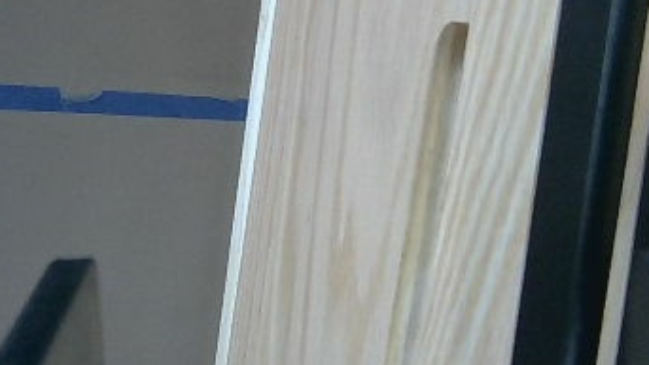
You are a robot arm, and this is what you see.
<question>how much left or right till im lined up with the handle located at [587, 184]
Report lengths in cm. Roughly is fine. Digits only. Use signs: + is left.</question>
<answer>-3</answer>
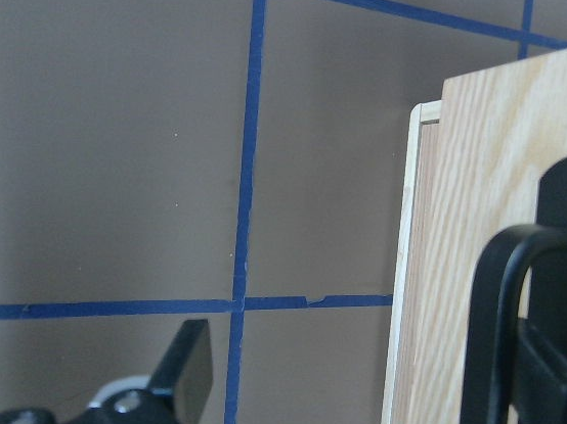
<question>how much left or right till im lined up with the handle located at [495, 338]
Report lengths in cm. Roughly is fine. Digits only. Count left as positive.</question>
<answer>-4</answer>
